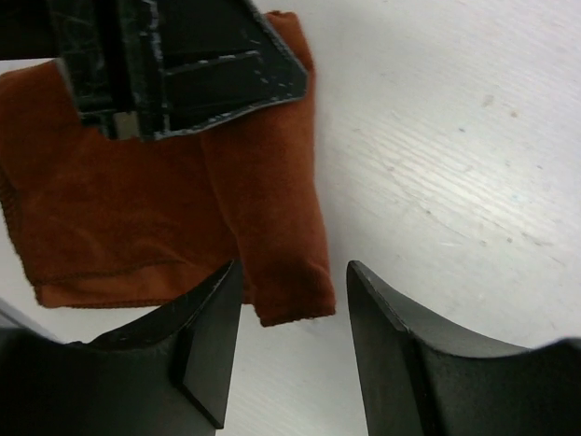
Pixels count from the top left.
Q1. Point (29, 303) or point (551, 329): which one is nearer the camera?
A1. point (551, 329)

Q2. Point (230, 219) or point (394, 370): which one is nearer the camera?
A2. point (394, 370)

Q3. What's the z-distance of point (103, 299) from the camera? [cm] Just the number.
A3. 24.2

